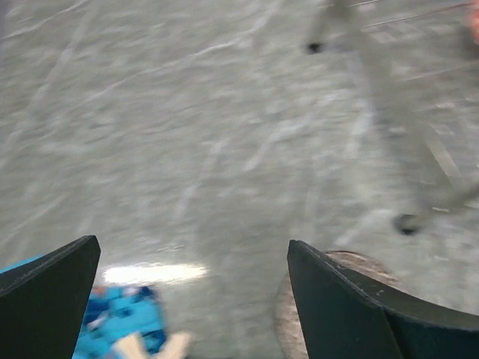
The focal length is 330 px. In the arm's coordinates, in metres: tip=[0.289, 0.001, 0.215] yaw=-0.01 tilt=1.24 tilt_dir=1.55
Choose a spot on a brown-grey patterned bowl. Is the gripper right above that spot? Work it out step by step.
Brown-grey patterned bowl: at (287, 318)
Where the gripper would land: (196, 293)
Error right in the image ≈ 0.075 m
Error up in the image ≈ -0.026 m
Image right, in the arm's axes = (cos(yaw), sin(yaw)) = (cos(-0.01), sin(-0.01)) = (1.000, -0.010)
Image up, in the arm's axes = (-sin(yaw), cos(yaw)) = (0.010, 1.000)
Move = error right × image right + error up × image up = 0.075 × (1.000, -0.010) + (-0.026) × (0.010, 1.000) = (0.075, -0.027) m
Goal = tip + move = (0.289, 0.001) + (0.075, -0.027) = (0.364, -0.026) m
Length of the move = √(0.075² + (-0.027)²) = 0.080 m
Lined up (within 0.02 m)? 0.080 ≥ 0.02, so no
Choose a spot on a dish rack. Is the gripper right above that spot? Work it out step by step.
Dish rack: at (426, 93)
Where the gripper would land: (196, 293)
Error right in the image ≈ 0.292 m
Error up in the image ≈ 0.254 m
Image right, in the arm's axes = (cos(yaw), sin(yaw)) = (cos(-0.01), sin(-0.01)) = (1.000, -0.010)
Image up, in the arm's axes = (-sin(yaw), cos(yaw)) = (0.010, 1.000)
Move = error right × image right + error up × image up = 0.292 × (1.000, -0.010) + 0.254 × (0.010, 1.000) = (0.295, 0.251) m
Goal = tip + move = (0.289, 0.001) + (0.295, 0.251) = (0.584, 0.252) m
Length of the move = √(0.295² + 0.251²) = 0.387 m
Lined up (within 0.02 m)? 0.387 ≥ 0.02, so no
